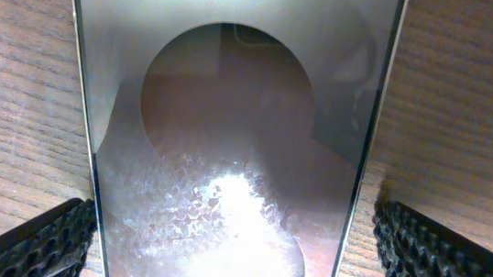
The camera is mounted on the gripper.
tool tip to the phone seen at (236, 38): 5.6 centimeters
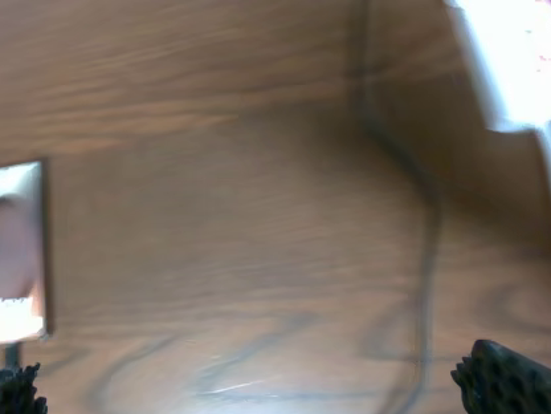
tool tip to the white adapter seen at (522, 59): 36.8 centimeters
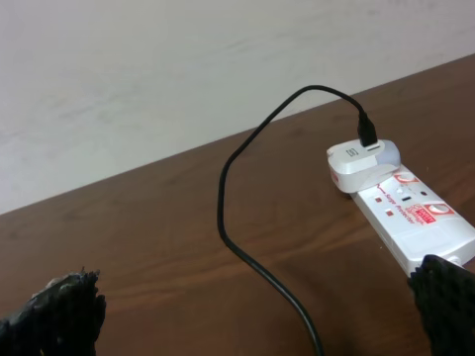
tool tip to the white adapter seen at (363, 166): 25.9 centimeters
